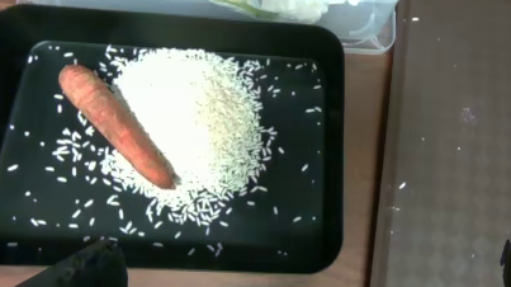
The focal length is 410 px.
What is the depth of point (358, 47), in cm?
36.8
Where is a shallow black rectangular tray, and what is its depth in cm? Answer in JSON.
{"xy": [6, 99], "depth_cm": 32.2}
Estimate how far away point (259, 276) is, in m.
0.303
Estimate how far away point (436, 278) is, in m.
0.311
